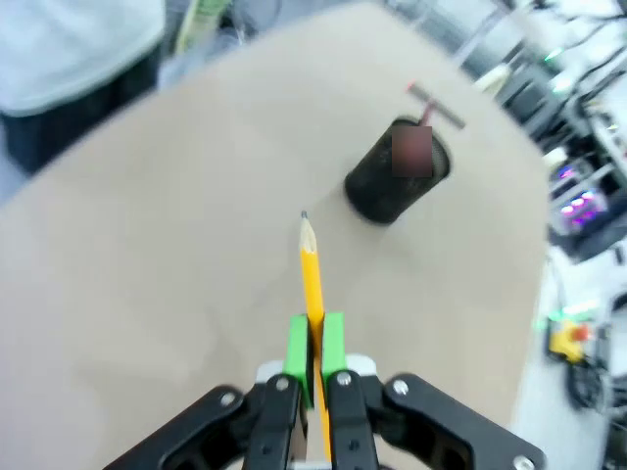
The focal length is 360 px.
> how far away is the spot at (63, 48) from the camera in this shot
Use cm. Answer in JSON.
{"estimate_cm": 33.5}
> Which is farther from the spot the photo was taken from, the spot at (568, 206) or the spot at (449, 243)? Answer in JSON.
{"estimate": "spot at (568, 206)"}
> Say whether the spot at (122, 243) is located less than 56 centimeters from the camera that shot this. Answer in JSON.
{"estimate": true}
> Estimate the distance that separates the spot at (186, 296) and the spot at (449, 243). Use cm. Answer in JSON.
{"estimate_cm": 33.6}
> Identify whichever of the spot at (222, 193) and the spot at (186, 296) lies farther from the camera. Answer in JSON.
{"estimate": "spot at (222, 193)"}
